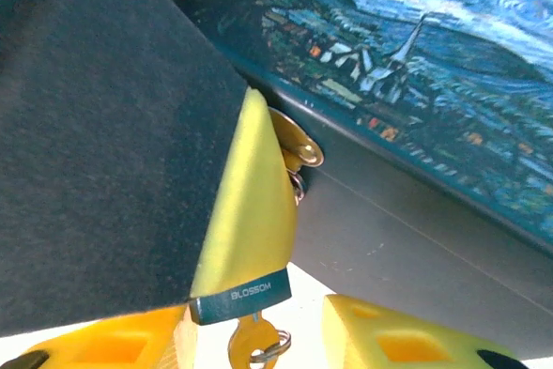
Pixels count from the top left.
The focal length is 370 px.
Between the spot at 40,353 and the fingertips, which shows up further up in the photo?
In the photo, the fingertips appear further up.

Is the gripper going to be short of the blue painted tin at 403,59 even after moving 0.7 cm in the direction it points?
yes

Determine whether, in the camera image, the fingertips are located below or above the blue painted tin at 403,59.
In the camera image, the fingertips are below the blue painted tin at 403,59.

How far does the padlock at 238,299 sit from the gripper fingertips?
About 1.7 cm straight-line.

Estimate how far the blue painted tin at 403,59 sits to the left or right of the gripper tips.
Looks like 3.2 cm right.

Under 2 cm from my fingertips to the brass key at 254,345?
yes

